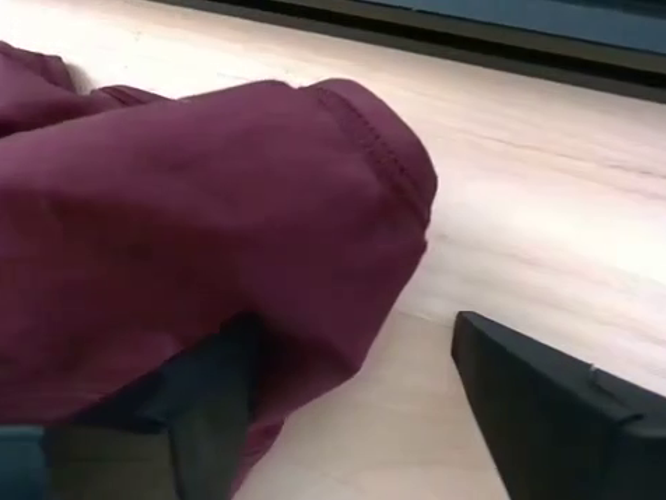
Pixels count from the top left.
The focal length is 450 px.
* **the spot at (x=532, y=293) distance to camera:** 4.2 inches.
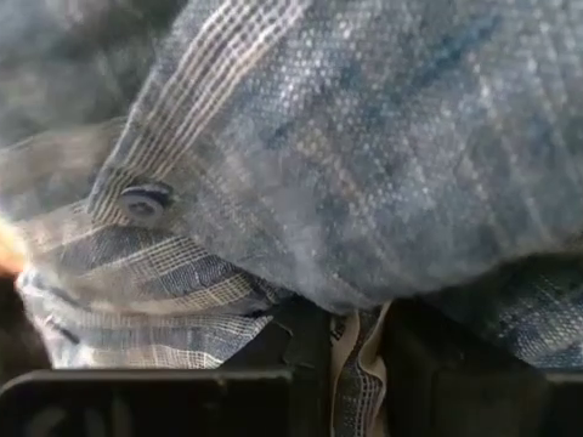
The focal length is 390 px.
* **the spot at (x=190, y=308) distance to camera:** 3.8 inches.
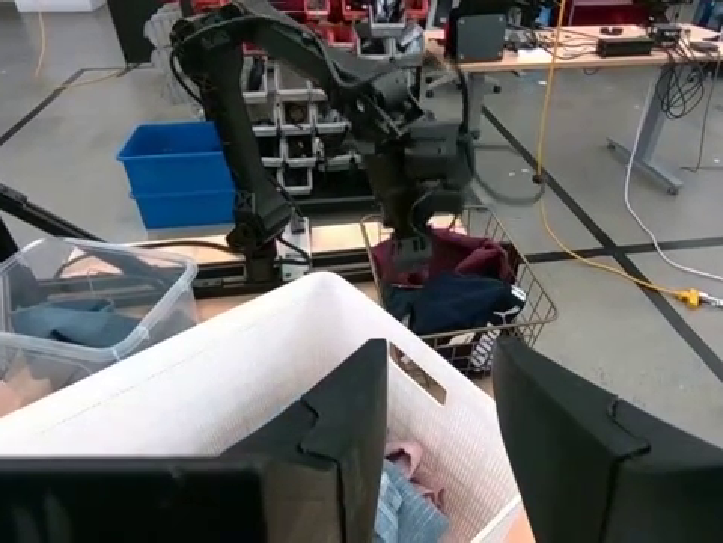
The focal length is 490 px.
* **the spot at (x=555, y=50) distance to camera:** 97.1 inches.
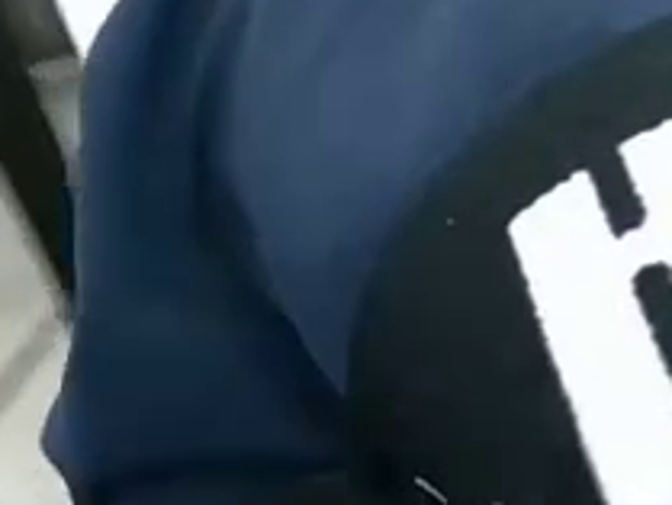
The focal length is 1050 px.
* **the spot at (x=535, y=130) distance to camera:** 3.4 inches.
